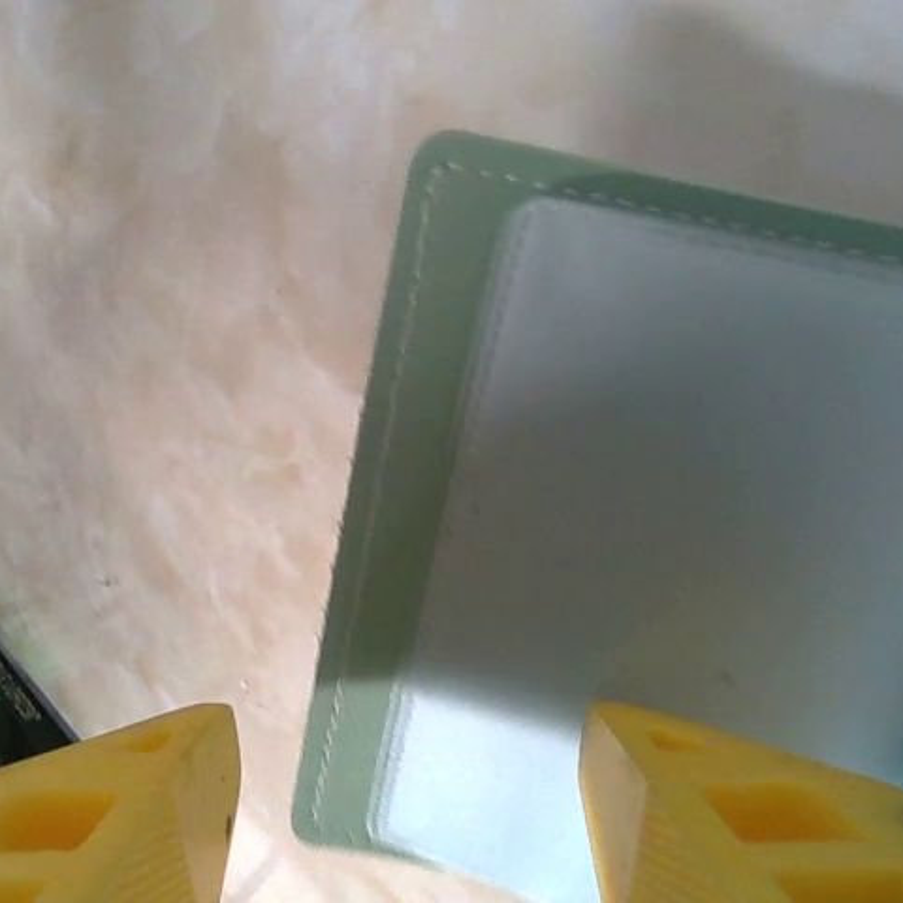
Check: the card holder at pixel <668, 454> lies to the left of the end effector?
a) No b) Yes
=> a) No
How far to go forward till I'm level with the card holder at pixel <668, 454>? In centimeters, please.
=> 0.8 cm.
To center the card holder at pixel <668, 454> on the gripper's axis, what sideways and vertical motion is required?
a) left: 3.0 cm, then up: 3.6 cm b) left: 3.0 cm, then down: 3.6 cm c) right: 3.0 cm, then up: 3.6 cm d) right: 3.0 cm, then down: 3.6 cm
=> c) right: 3.0 cm, then up: 3.6 cm
